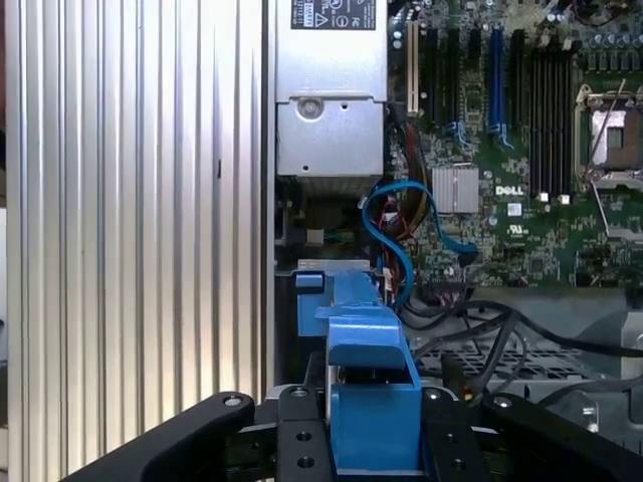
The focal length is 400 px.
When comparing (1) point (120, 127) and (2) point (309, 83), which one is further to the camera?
(1) point (120, 127)

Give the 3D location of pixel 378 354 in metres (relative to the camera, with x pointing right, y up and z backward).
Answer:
(0.015, -0.029, -0.105)

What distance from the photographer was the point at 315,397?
113mm

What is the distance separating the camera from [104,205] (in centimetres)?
39.5

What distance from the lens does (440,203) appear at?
37.3cm

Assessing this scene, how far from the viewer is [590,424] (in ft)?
0.792

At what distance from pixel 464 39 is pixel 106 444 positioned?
529mm

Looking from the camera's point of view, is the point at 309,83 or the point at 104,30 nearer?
the point at 309,83

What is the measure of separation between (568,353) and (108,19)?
55.5cm

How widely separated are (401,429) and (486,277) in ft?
1.029

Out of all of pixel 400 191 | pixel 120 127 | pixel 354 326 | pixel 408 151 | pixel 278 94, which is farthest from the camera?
pixel 120 127

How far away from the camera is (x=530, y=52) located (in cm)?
37.3

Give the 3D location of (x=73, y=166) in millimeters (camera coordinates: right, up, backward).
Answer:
(-248, 81, -395)

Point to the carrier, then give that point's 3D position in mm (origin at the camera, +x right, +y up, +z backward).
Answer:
(367,387), at (12, -36, -102)

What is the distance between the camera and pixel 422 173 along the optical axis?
1.018 feet

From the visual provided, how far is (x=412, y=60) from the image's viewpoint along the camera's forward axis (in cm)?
36.4

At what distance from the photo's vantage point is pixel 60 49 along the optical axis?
0.397 metres

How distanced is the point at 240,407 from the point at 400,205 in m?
0.254
